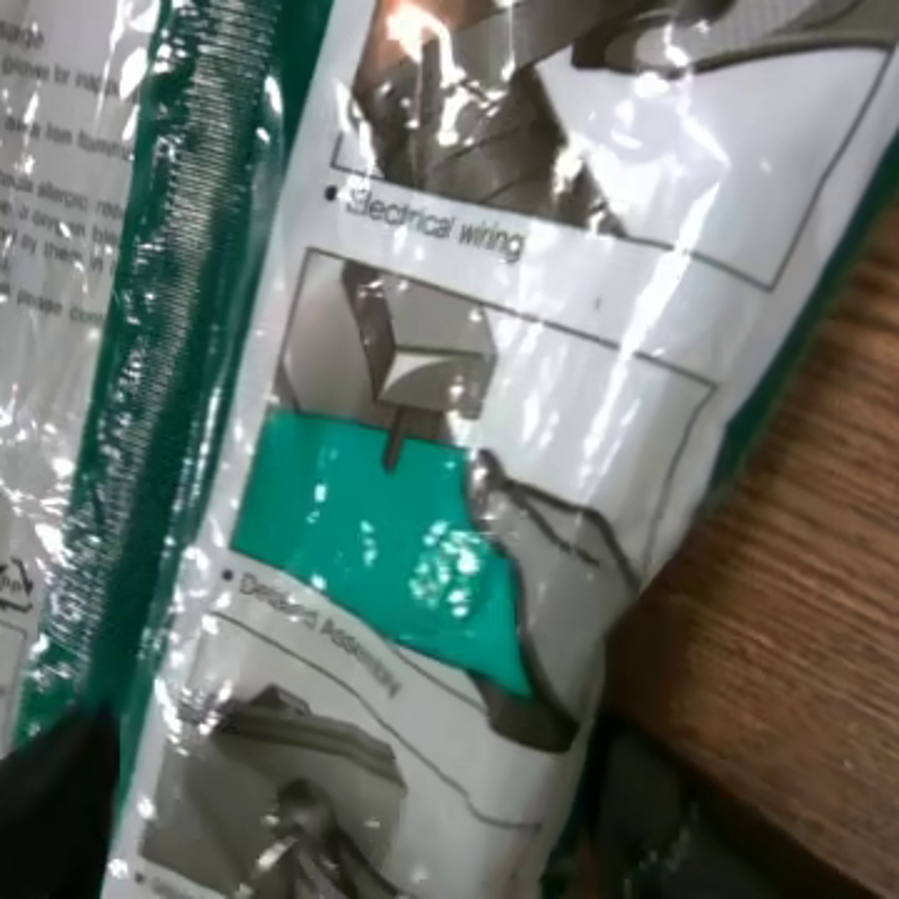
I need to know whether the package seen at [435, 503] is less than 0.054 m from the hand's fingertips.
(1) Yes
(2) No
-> 1
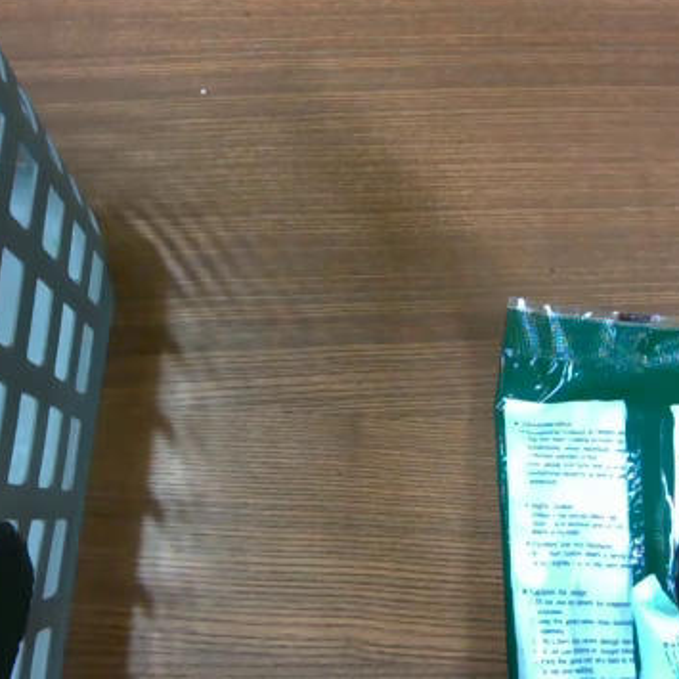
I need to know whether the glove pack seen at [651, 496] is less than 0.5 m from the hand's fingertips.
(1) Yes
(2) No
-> 1
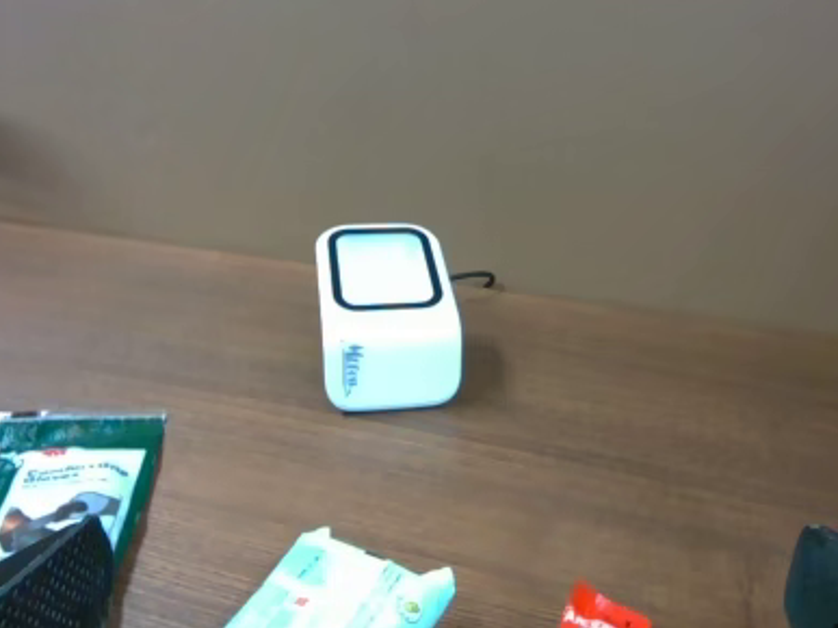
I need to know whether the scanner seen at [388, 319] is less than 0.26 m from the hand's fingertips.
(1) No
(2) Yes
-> 1
